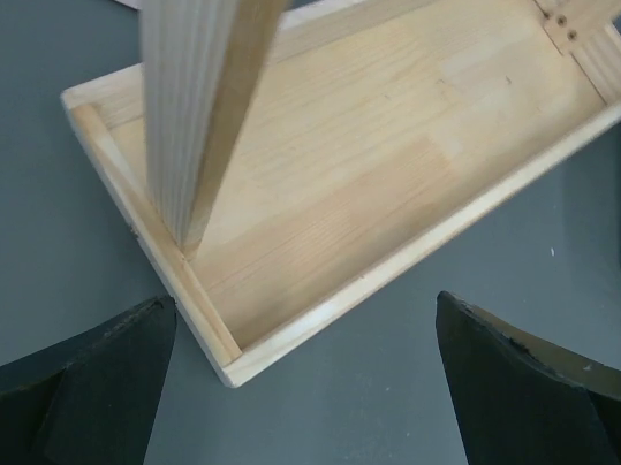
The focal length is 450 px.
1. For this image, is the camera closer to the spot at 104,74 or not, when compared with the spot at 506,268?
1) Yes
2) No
1
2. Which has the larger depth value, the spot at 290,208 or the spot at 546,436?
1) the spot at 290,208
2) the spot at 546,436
1
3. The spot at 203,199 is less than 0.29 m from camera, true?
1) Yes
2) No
1
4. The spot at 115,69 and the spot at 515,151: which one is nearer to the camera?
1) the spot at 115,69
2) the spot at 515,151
1
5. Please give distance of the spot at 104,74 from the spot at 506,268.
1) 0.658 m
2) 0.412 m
2
